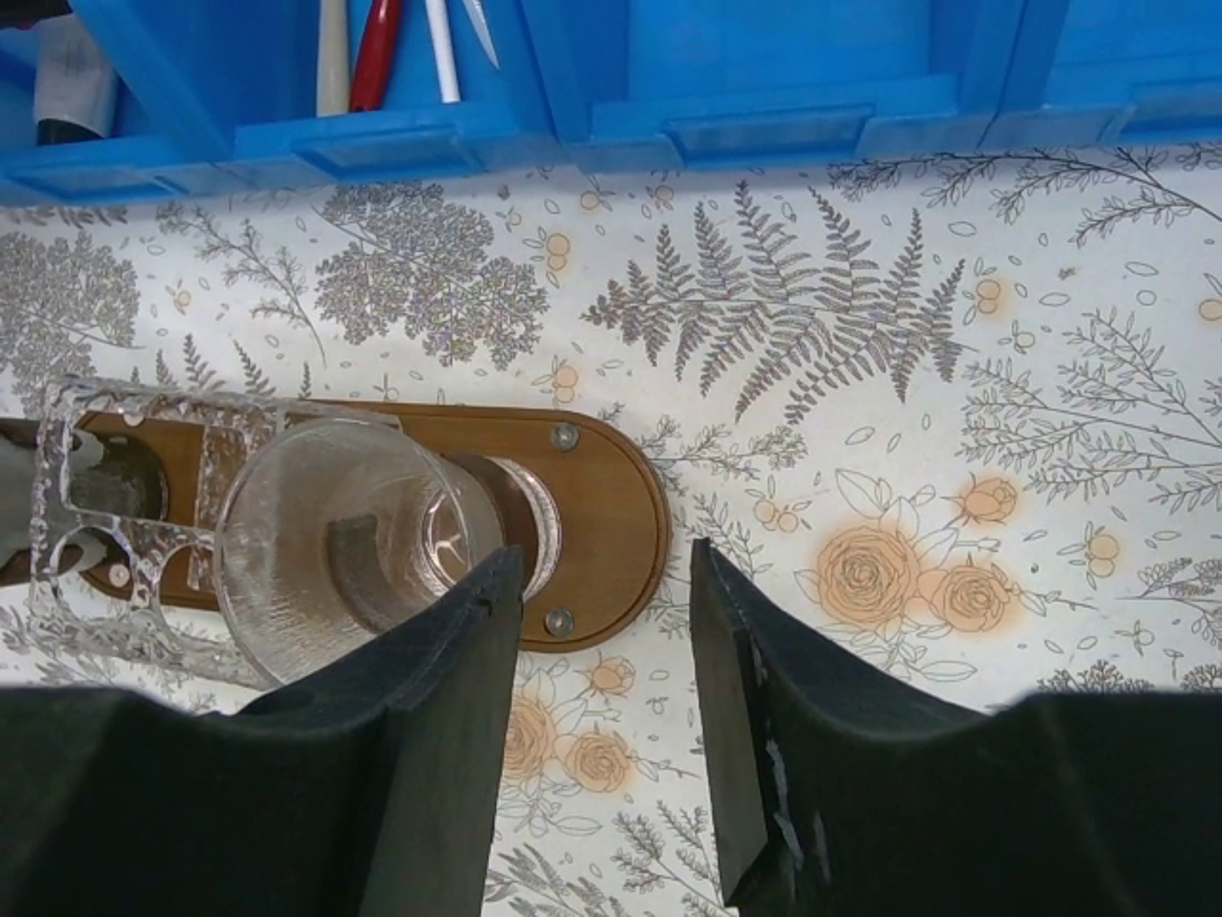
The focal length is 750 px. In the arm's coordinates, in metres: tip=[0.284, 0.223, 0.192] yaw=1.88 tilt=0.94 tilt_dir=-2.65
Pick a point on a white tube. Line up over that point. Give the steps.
White tube: at (443, 48)
Where the gripper would land: (710, 529)
Offset right in the image ~ -0.114 m
Offset up in the image ~ 0.214 m
Image right, in the arm's axes = (cos(yaw), sin(yaw)) = (cos(1.88), sin(1.88)) = (-0.304, 0.953)
Image up, in the arm's axes = (-sin(yaw), cos(yaw)) = (-0.953, -0.304)
Move = offset right * image right + offset up * image up = -0.114 * (-0.304, 0.953) + 0.214 * (-0.953, -0.304) = (-0.169, -0.174) m
Goal = tip + move = (0.284, 0.223) + (-0.169, -0.174) = (0.115, 0.049) m
Length of the move = sqrt((-0.169)**2 + (-0.174)**2) = 0.243 m
Lined up before moving (within 0.02 m)? 0.243 >= 0.02, so no
